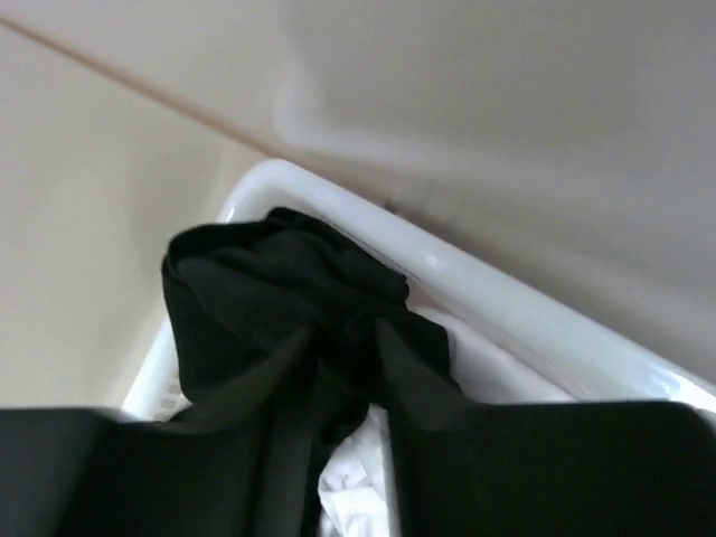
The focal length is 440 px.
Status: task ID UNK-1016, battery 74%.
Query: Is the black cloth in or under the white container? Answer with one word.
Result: In
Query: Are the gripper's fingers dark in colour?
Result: Yes, the gripper's fingers are dark.
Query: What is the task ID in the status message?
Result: The task ID is UNK-1016.
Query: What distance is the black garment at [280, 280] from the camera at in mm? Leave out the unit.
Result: 181
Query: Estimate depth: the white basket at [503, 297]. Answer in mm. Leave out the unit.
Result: 123
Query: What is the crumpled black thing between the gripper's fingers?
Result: It is a piece of black cloth.
